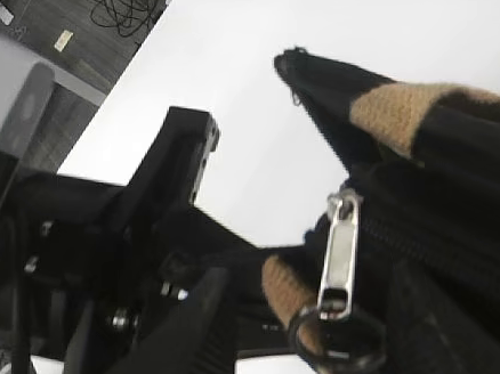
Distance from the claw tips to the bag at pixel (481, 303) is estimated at 1.4 in.
